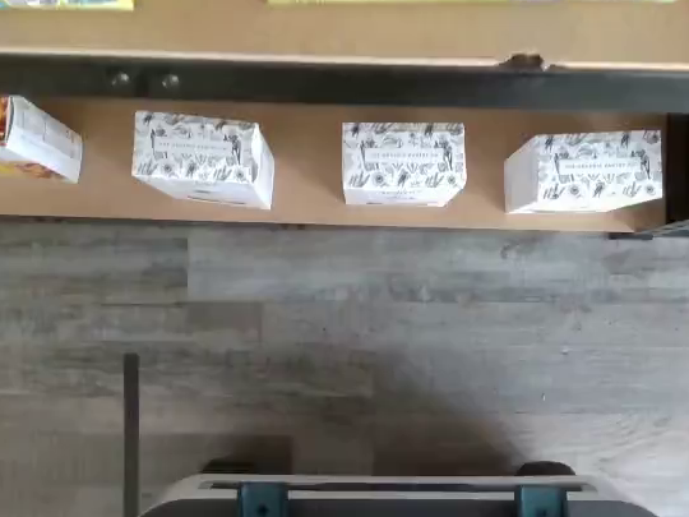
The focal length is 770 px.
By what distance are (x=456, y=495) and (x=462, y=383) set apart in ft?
1.09

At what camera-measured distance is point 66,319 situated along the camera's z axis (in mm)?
1018

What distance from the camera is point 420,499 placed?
0.67 m

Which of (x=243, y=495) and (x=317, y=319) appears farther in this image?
(x=317, y=319)

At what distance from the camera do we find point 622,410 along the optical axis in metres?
1.00

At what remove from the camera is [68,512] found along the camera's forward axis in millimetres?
1007

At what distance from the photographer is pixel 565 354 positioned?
39.44 inches

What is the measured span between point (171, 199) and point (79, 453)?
35.7cm

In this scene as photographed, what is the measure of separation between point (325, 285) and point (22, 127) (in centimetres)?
41.3

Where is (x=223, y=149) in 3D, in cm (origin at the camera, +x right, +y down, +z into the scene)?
(-12.1, -10.8, 77.1)

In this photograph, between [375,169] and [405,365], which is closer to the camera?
[375,169]

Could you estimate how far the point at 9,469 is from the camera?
101.1cm

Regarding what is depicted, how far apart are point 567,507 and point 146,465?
575mm

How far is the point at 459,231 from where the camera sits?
3.326ft

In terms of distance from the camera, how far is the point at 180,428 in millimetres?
1008

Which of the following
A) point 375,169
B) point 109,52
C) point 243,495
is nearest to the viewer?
point 109,52

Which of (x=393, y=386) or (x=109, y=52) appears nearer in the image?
(x=109, y=52)

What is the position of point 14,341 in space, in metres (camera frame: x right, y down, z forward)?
(-0.434, 0.109, 1.018)

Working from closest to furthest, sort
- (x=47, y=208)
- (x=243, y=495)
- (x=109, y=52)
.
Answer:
1. (x=109, y=52)
2. (x=243, y=495)
3. (x=47, y=208)

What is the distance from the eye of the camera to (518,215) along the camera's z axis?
0.94 meters

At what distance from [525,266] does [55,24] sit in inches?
31.51

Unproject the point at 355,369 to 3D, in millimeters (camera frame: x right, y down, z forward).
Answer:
(14, 146, 1007)

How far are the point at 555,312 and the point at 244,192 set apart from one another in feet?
1.46
